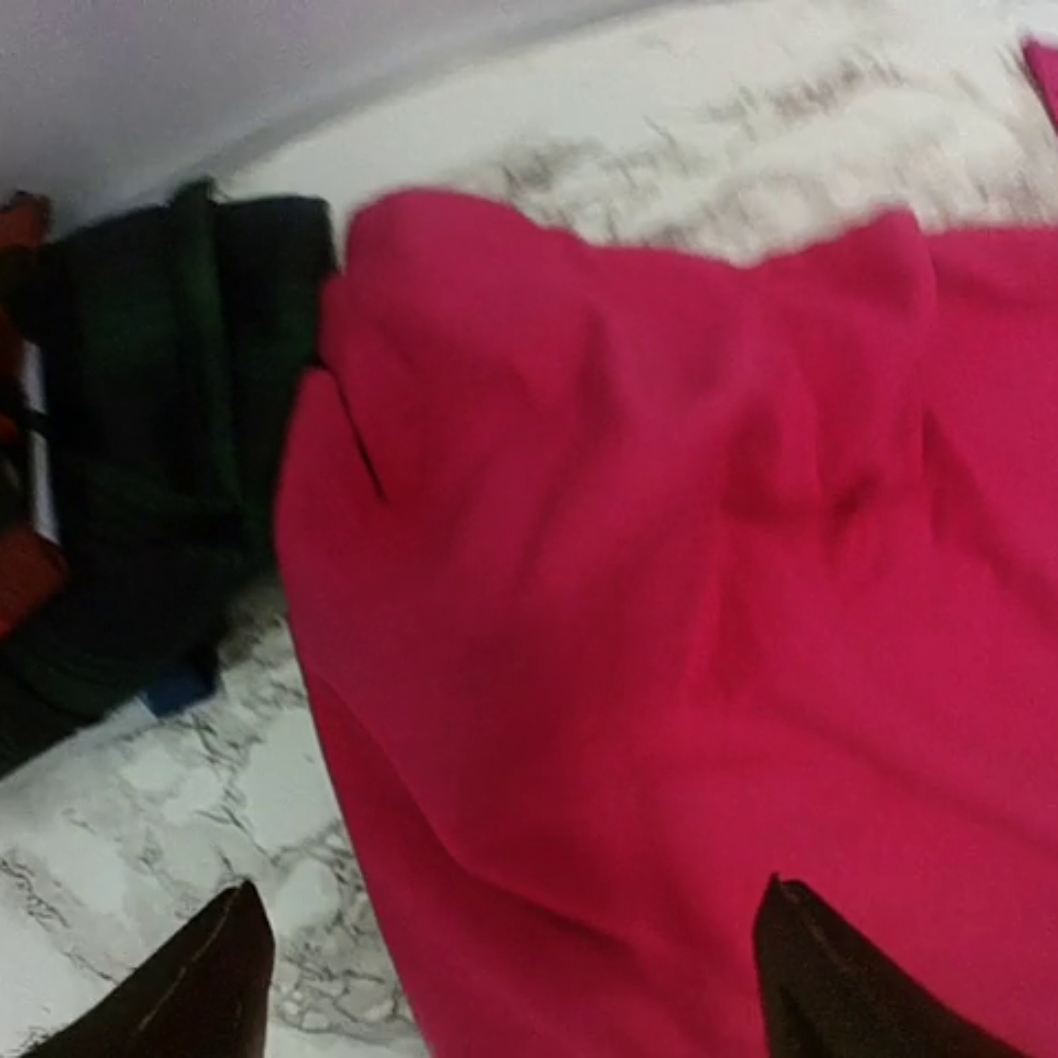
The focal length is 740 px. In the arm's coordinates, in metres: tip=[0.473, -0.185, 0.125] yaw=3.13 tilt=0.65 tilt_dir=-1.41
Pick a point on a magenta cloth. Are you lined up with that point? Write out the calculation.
Magenta cloth: pixel (708, 574)
Going straight down, the gripper lands at: (564, 815)
Error right in the picture ≈ 0.042 m
Error up in the picture ≈ 0.066 m
Picture right, in the arm's axes = (cos(yaw), sin(yaw)) = (cos(3.13), sin(3.13)) = (-1.000, 0.012)
Picture up, in the arm's axes = (-sin(yaw), cos(yaw)) = (-0.012, -1.000)
Move = error right · picture right + error up · picture up = 0.042 · (-1.000, 0.012) + 0.066 · (-0.012, -1.000) = (-0.043, -0.065) m
Target = tip + move = (0.473, -0.185) + (-0.043, -0.065) = (0.430, -0.250) m
Length of the move = √((-0.043)² + (-0.065)²) = 0.078 m
Lined up (within 0.02 m)? 0.078 ≥ 0.02, so no
